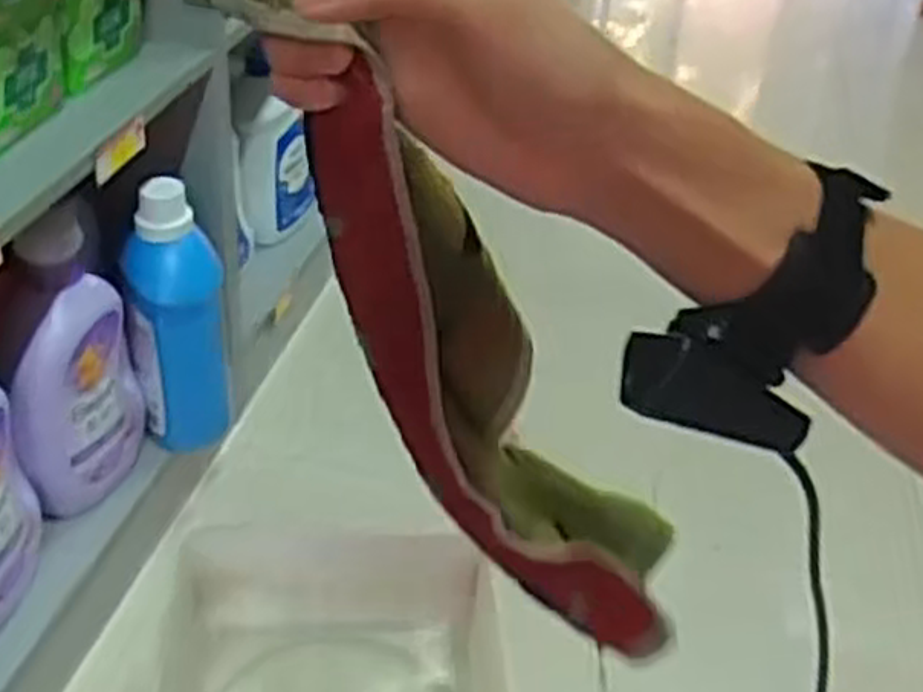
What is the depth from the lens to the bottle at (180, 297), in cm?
119.9
